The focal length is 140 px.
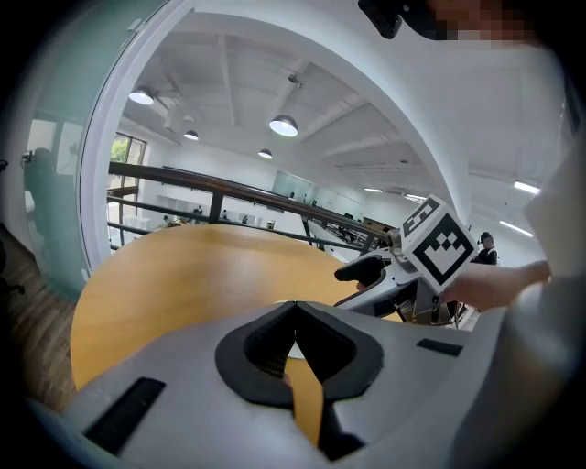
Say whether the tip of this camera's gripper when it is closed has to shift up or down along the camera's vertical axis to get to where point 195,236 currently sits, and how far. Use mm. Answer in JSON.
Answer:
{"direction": "up", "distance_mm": 39}

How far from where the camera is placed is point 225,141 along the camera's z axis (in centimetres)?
484.7

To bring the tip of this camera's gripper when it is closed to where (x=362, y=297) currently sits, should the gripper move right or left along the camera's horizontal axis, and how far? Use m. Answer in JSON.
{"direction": "right", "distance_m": 0.069}

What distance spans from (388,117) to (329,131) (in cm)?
389.8

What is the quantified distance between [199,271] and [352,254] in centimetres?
480.2

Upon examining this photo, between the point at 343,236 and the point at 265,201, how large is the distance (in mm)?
5047

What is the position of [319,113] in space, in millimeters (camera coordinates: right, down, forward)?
(748, -3582, 3313)

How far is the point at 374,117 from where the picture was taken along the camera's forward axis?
8.587 ft

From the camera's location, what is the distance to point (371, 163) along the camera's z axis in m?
4.876

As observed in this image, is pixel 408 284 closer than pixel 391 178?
Yes

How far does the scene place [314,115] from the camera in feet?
11.554

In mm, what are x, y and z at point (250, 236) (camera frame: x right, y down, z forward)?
(-227, 19, 699)

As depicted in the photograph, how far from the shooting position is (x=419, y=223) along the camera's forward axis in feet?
0.370

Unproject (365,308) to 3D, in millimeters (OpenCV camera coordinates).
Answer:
(80, 84, 133)

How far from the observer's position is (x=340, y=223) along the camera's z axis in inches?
42.03

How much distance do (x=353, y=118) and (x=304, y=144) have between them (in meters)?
2.964

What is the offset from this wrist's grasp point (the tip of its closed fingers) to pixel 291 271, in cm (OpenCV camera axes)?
(-1.7, 9.1, 39.7)

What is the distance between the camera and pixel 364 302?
0.434 ft

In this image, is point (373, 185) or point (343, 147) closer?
point (343, 147)

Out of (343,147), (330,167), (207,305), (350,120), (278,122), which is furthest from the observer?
(330,167)

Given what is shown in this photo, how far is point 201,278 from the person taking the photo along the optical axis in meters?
0.314

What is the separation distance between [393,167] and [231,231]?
5.837 meters

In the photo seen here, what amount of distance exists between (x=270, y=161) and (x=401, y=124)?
18.265 ft

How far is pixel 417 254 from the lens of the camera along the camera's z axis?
9.9cm

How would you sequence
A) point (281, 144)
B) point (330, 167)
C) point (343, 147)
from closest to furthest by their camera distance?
1. point (343, 147)
2. point (281, 144)
3. point (330, 167)

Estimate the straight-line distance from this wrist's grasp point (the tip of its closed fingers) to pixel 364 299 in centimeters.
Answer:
7.7

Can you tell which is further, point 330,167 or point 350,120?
point 330,167
